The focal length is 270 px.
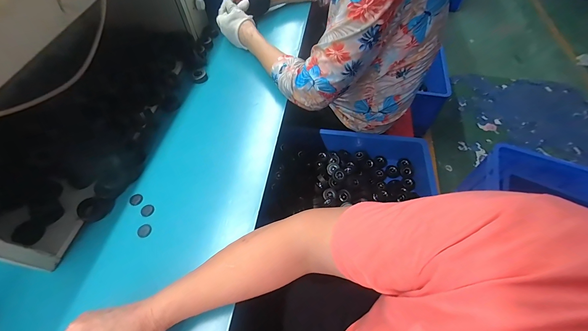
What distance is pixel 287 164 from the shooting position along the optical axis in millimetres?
781

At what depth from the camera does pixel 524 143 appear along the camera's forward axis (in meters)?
1.776

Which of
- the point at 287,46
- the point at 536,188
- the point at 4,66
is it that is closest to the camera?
the point at 4,66

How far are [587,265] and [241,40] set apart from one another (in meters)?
0.689

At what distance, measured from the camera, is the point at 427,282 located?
0.222 m

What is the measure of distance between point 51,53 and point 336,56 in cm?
62.8

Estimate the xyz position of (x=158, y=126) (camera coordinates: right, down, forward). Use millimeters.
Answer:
(-283, -80, 558)

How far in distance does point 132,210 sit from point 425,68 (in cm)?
72.4

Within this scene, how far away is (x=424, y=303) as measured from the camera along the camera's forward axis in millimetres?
225

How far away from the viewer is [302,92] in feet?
1.741

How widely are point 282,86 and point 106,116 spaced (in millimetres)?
348

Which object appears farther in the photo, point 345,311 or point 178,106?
point 178,106

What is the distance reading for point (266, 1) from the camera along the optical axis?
79.1 centimetres

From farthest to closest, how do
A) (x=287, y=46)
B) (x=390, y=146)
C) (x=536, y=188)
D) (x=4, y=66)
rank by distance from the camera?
1. (x=536, y=188)
2. (x=287, y=46)
3. (x=390, y=146)
4. (x=4, y=66)

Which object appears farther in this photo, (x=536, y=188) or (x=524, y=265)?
(x=536, y=188)

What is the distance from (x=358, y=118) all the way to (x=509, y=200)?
22.71 inches

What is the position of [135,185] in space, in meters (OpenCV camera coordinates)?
(-0.281, 0.036, 0.474)

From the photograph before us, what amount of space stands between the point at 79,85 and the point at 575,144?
2.671 metres

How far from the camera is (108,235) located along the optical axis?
43.8 centimetres

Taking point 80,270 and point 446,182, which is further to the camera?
point 446,182

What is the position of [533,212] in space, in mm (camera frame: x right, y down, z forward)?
(164, 32, 184)

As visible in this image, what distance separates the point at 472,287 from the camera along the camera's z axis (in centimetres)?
19.2

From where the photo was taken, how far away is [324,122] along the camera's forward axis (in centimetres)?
78.6
